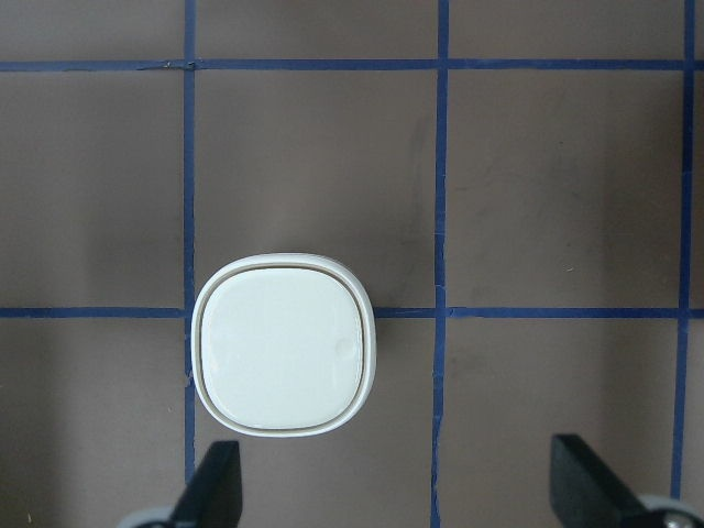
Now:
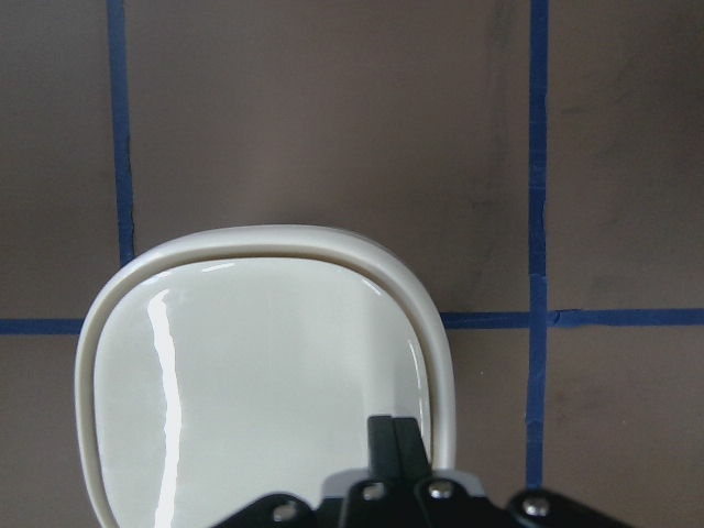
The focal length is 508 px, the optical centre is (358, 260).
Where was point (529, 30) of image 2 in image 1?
[435, 142]
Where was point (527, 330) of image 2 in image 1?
[434, 319]
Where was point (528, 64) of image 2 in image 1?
[434, 161]
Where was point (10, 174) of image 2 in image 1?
[116, 216]
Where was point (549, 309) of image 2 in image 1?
[447, 306]
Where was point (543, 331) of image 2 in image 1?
[443, 320]
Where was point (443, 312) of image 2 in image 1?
[382, 307]
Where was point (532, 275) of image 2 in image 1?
[437, 286]
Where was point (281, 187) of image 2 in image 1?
[286, 229]
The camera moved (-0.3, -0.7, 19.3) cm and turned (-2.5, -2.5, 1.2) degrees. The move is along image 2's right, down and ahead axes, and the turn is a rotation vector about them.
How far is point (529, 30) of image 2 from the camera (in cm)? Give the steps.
In image 1: (435, 142)
Lens distortion: small
Corrected for the turn = (435, 142) rotated by (2.5, 2.5, -1.2) degrees = (456, 116)
Disparity in y = 116 - 30 = 86 px
Pixels from centre = 116 - 260 = -144 px
Depth = (focal length * move down - pixels from centre * move ahead) / disparity = (508 * (-0.7) - (-144) * 19.3) / 86 = (-355.6 - (-2779.2)) / 86 = 2423.6 / 86 = 28.2 cm
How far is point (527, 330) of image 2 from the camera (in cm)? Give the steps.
In image 1: (434, 319)
Lens distortion: small
Corrected for the turn = (434, 319) rotated by (2.5, 2.5, -1.2) degrees = (457, 295)
Disparity in x = 457 - 527 = -70 px
Pixels from centre = 457 - 358 = 99 px
Depth = (focal length * move right - pixels from centre * move ahead) / disparity = (508 * (-0.3) - 99 * 19.3) / (-70) = (-152.4 - 1910.7) / (-70) = -2063.1 / (-70) = 29.5 cm
